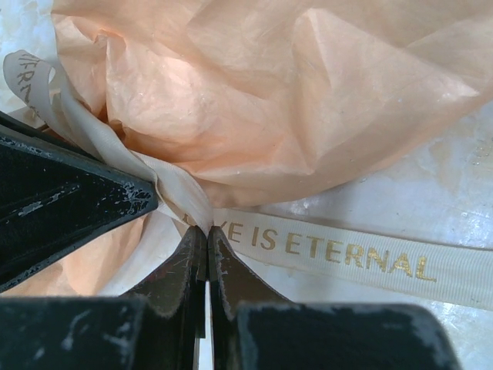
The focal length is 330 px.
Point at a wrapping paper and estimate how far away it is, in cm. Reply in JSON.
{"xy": [277, 94], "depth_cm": 11.6}
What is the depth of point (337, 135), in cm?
11.3
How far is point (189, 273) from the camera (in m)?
0.091
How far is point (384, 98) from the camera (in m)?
0.107
